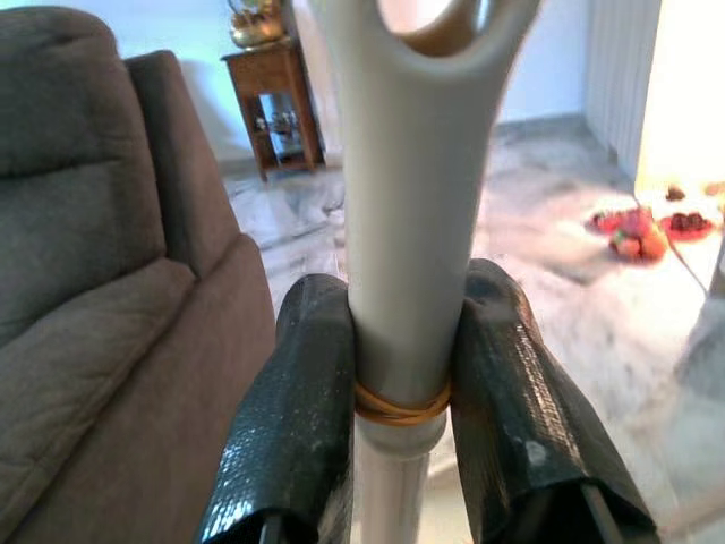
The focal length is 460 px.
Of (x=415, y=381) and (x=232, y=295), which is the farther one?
(x=232, y=295)

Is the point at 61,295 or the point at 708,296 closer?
the point at 61,295

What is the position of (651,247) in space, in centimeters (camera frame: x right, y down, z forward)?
(87.6, -6.8, 143.1)

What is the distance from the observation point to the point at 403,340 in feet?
0.26

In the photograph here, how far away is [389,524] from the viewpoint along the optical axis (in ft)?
0.44

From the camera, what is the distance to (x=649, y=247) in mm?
1432

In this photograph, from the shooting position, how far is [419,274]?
72mm

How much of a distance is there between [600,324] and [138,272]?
3.703ft

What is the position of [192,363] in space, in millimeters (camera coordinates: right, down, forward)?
(-304, 161, 793)

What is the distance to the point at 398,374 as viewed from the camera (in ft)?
0.27

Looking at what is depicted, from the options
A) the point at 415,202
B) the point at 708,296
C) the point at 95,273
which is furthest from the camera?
the point at 708,296

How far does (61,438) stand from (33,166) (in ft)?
1.67

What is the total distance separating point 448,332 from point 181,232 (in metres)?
0.84

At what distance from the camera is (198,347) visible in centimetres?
80.9

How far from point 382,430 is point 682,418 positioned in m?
1.12

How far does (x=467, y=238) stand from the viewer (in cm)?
7.5

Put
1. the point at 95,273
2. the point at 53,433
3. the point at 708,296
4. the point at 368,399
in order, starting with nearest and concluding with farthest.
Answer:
the point at 368,399 < the point at 53,433 < the point at 95,273 < the point at 708,296

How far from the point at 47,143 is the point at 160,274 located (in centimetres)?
28.9

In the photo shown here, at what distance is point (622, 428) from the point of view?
97.0 cm

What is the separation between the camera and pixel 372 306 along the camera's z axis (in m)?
0.08

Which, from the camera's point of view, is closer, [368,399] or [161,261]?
[368,399]

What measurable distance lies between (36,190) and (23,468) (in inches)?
20.02

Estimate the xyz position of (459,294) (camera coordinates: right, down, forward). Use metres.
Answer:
(0.015, 0.004, 0.079)
